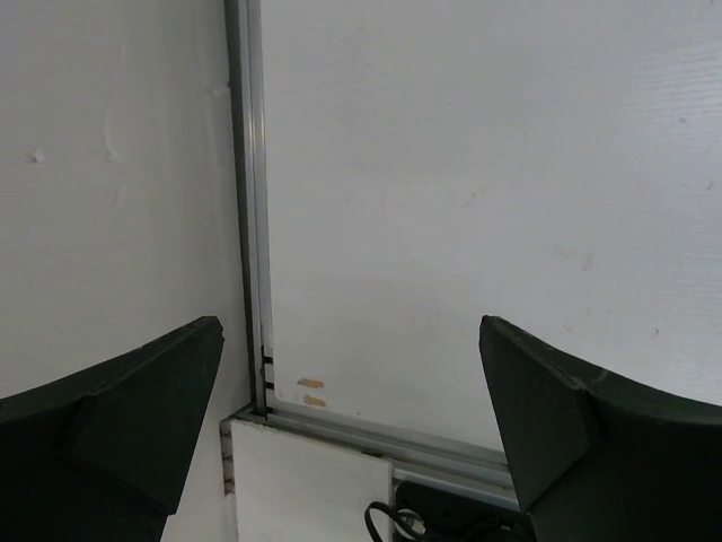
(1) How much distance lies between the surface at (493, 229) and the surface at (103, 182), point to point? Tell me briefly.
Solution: Roughly 32.0 cm.
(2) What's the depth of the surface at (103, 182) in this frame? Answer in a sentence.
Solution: That's 36.5 cm.
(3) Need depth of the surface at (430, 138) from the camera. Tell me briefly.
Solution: Depth: 34.2 cm.
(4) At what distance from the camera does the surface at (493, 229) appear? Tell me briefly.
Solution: Estimated at 33.6 cm.
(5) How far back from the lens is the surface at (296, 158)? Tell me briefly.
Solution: 40.3 cm from the camera.
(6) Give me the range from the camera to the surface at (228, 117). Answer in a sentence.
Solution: It's roughly 49.1 cm from the lens.
